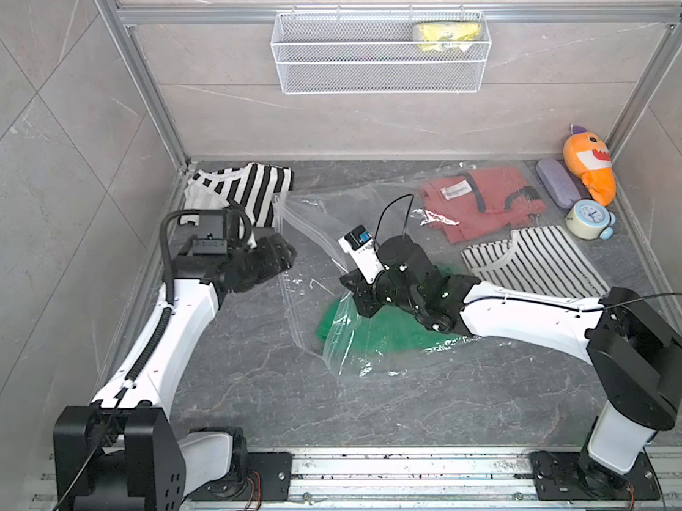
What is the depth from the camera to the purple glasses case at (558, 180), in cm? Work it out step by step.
Actual size ≈ 15.4 cm
Opposite edges: (539, 158), (577, 202)
Apparent size = sqrt((577 - 539)^2 + (202 - 158)^2) = 58 px
Focal length ≈ 450 px
Distance from the camera = focal length * actual size / apparent size = 450 * 15.4 / 58 = 119.5 cm
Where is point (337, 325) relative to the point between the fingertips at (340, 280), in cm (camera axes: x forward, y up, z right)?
-0.3, -8.4, -0.4
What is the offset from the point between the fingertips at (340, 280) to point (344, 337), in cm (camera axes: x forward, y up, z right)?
-1.7, -10.1, 0.8
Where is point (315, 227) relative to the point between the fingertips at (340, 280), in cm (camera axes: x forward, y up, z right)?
5.5, 9.6, -5.3
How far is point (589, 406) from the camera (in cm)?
82.5
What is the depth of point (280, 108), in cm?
115.0
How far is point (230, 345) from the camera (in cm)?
90.0
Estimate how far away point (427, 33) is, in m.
0.858
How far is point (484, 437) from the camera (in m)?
0.791
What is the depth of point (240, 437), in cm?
68.9
